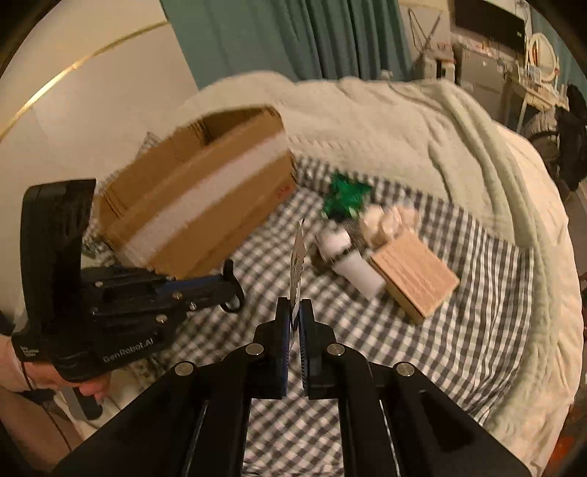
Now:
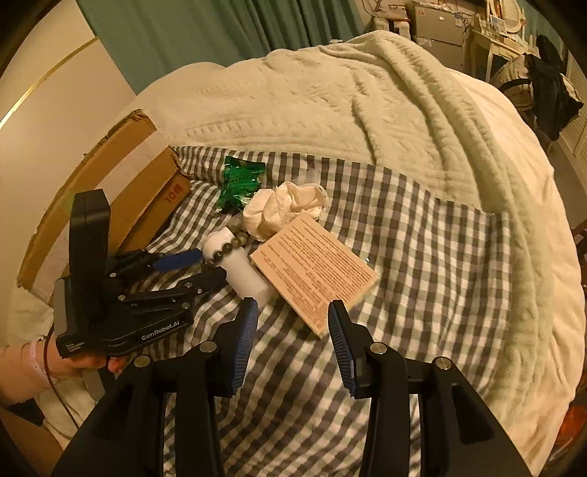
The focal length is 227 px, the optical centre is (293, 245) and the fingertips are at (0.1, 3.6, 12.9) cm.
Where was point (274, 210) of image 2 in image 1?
[390, 225]
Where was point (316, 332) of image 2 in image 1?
[425, 314]
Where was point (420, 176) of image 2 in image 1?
[479, 216]
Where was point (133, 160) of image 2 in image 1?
[264, 151]
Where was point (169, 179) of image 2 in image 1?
[283, 178]
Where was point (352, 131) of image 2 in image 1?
[432, 172]
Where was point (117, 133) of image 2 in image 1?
[257, 120]
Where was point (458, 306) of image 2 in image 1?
[498, 311]
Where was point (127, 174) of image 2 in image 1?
[256, 162]
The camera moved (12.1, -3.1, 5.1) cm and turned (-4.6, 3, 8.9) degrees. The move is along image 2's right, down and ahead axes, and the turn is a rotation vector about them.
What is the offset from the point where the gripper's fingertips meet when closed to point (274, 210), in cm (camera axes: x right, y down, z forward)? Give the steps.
Same point in image 1: (390, 225)
Lens distortion: too large to triangulate
Depth by eye ≈ 22.3 cm
Right of the camera = (x − centre x) × depth / focal length = (274 − 293) × 22.3 / 227 = -1.9 cm
Down from the camera = (y − centre y) × depth / focal length = (210 − 245) × 22.3 / 227 = -3.4 cm
Offset = (right, down, depth) − fingertips = (-1.9, -3.4, 22.3) − (0.1, 3.6, 12.9) = (-2.0, -7.0, 9.4) cm
Between the fingers? no
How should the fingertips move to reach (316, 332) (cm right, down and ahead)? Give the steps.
Same point in image 1: (425, 314)
Lens distortion: too large to triangulate
Depth by eye ≈ 16.4 cm
Right of the camera ≈ 1.8 cm
Down from the camera ≈ 6.6 cm
Offset = (right, down, depth) − fingertips = (1.8, 6.6, 16.4) − (0.1, 3.6, 12.9) = (1.7, 3.0, 3.5) cm
Between the fingers? no
